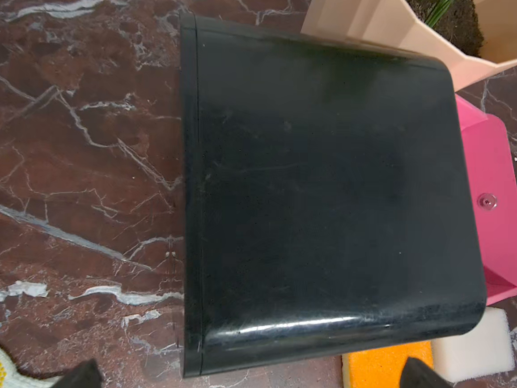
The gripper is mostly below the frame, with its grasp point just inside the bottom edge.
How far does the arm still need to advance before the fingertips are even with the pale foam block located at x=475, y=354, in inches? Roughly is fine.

8 inches more.

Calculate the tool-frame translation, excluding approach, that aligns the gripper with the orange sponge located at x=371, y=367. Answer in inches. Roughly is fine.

The sideways and vertical offset from the gripper's axis to the orange sponge located at x=371, y=367 is 5 inches right and 9 inches down.

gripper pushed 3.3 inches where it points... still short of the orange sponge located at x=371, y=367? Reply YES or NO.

YES.

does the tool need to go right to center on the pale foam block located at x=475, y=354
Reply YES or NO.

YES.

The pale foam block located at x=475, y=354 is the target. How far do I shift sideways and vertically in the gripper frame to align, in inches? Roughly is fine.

The gripper should go 11 inches right and 9 inches down.

